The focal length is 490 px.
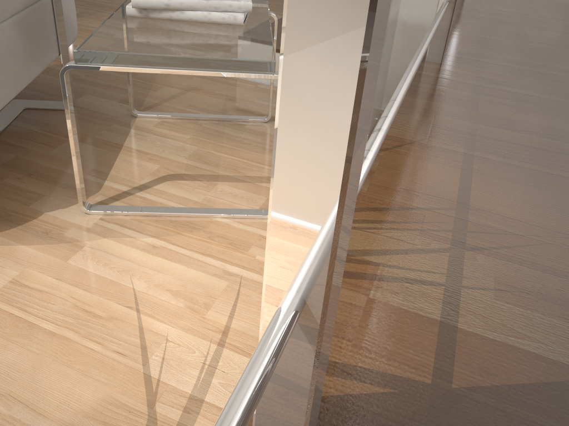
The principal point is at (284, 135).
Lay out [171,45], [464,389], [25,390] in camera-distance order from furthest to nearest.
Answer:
1. [171,45]
2. [25,390]
3. [464,389]

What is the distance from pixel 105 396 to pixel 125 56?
1.97 feet

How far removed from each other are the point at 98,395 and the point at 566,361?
0.69 metres

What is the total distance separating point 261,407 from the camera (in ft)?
0.82

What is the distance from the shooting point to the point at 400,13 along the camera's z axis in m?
1.64

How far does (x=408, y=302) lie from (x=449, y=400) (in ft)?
0.26

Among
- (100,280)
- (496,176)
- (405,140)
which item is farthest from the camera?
(100,280)

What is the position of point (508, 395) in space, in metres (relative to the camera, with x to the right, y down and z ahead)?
(0.14, 0.16, 0.30)

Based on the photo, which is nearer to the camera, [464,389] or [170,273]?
[464,389]

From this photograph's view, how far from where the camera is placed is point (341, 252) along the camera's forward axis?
0.67 feet

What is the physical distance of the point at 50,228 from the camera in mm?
1086

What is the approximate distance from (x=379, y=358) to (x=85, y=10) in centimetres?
280

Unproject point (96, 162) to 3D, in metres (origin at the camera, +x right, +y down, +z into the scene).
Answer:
(-0.52, 0.08, 1.34)

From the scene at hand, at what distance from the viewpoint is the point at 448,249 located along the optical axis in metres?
0.42

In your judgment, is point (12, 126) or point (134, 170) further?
point (12, 126)

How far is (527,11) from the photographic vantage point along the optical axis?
1366 mm

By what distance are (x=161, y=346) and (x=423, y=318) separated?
62cm

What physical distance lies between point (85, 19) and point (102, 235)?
1822 mm

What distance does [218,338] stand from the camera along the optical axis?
86 centimetres

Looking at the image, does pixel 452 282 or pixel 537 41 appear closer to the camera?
pixel 452 282

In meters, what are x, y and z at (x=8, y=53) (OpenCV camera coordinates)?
(-0.67, -0.20, 1.19)

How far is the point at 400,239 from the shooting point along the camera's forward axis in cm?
43

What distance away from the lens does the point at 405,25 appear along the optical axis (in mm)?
1655
